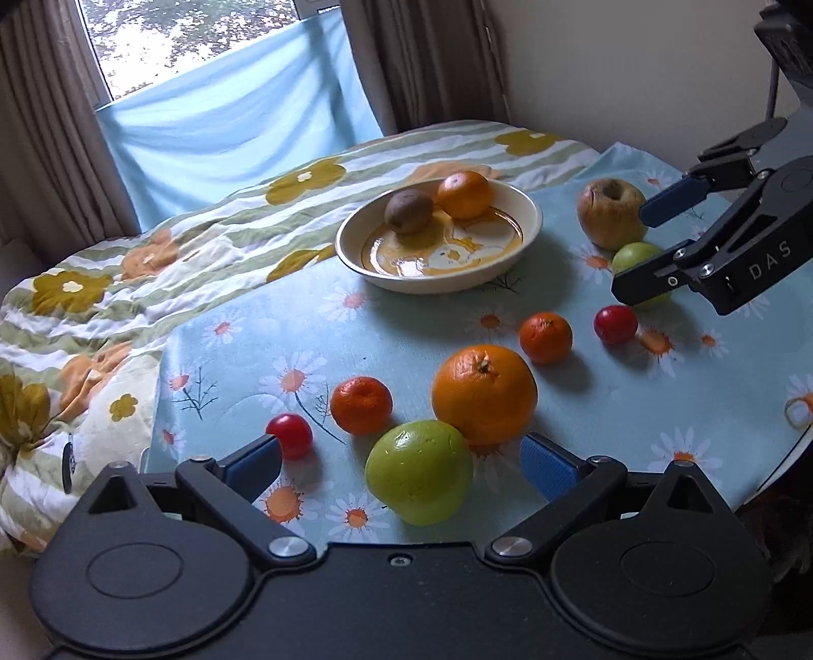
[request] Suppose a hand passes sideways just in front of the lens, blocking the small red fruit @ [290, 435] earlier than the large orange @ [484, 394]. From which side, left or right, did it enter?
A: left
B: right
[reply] A
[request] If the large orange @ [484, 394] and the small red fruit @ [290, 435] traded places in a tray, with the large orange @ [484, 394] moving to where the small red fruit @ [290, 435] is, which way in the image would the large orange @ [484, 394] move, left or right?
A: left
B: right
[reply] A
